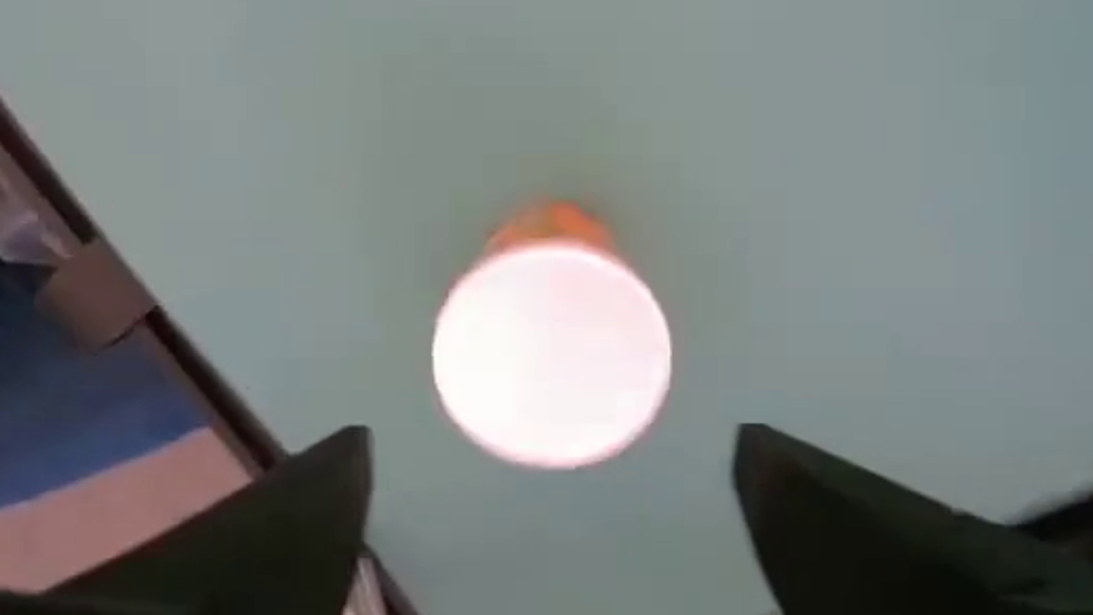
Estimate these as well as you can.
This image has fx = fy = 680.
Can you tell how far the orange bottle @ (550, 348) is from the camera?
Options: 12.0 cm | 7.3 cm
12.0 cm
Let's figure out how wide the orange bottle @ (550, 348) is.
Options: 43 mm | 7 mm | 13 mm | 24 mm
43 mm
